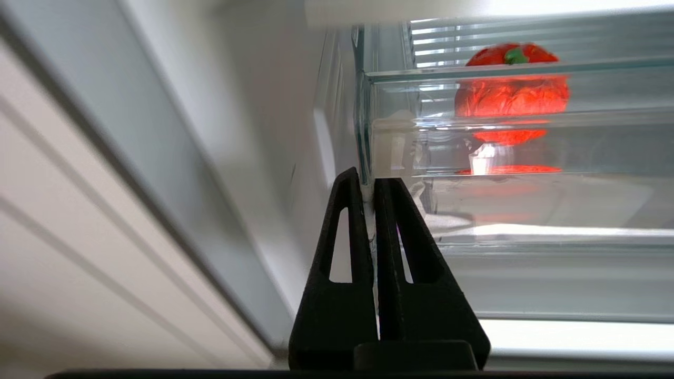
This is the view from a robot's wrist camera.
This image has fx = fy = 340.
**what is distance of point (157, 218) to the camera
Measure in meters. Round it. Format: JSON**
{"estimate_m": 0.18}

**What's the range from the camera to point (95, 162), in meters? Round it. Format: JSON**
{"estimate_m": 0.15}

**how far between point (180, 285) and point (157, 218)
Measure in meters. Round it. Format: JSON**
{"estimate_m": 0.08}

**What's the camera's distance to point (17, 83), in meters? Round it. Format: JSON**
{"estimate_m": 0.12}

**Who is nearer to the camera, point (230, 358) or point (225, 317)? Format: JSON**
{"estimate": "point (225, 317)"}

**How far is point (17, 83) located from point (230, 358), in meters? Round it. Format: JSON**
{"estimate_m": 0.35}

